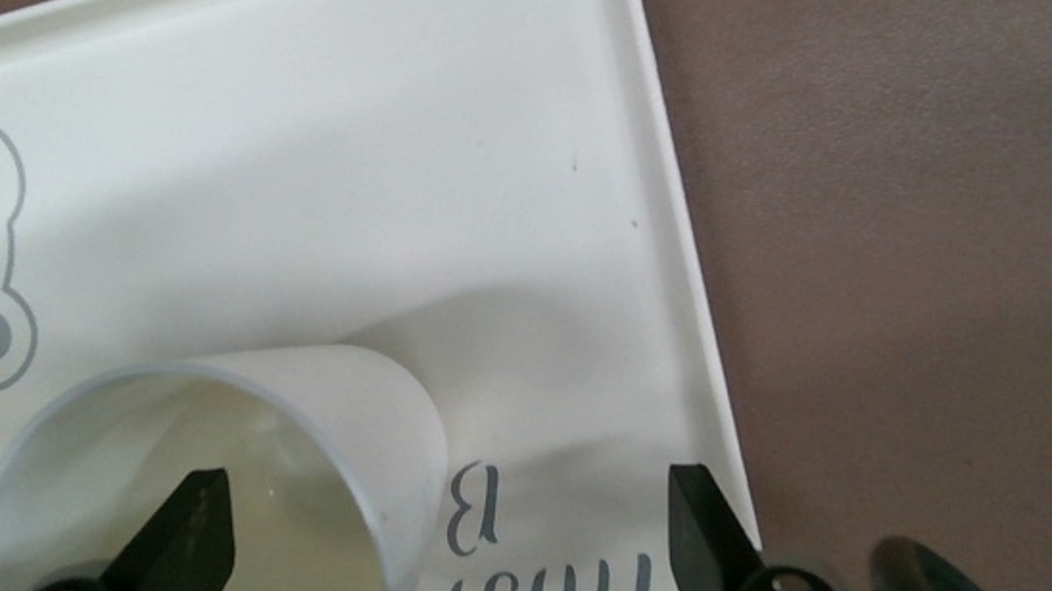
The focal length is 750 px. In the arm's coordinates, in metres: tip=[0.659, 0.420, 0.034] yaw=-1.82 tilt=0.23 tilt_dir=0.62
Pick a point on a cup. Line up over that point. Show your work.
Cup: pixel (325, 434)
Spot straight below the gripper: (449, 478)
Gap right in the image ≈ -0.015 m
Gap up in the image ≈ 0.018 m
Image right, in the arm's axes = (cos(yaw), sin(yaw)) = (cos(-1.82), sin(-1.82)) = (-0.247, -0.969)
Image up, in the arm's axes = (-sin(yaw), cos(yaw)) = (0.969, -0.247)
Move = gap right · image right + gap up · image up = -0.015 · (-0.247, -0.969) + 0.018 · (0.969, -0.247) = (0.021, 0.010) m
Goal = tip + move = (0.659, 0.420) + (0.021, 0.010) = (0.680, 0.430) m
Length of the move = √(0.021² + 0.010²) = 0.023 m
Lined up to begin with (within 0.02 m)? 0.023 ≥ 0.02, so no
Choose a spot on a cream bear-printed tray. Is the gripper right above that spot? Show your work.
Cream bear-printed tray: pixel (375, 127)
Spot straight below the gripper: (449, 478)
Gap right in the image ≈ -0.028 m
Gap up in the image ≈ 0.084 m
Image right, in the arm's axes = (cos(yaw), sin(yaw)) = (cos(-1.82), sin(-1.82)) = (-0.247, -0.969)
Image up, in the arm's axes = (-sin(yaw), cos(yaw)) = (0.969, -0.247)
Move = gap right · image right + gap up · image up = -0.028 · (-0.247, -0.969) + 0.084 · (0.969, -0.247) = (0.088, 0.006) m
Goal = tip + move = (0.659, 0.420) + (0.088, 0.006) = (0.747, 0.426) m
Length of the move = √(0.088² + 0.006²) = 0.088 m
Lined up (within 0.02 m)? 0.088 ≥ 0.02, so no
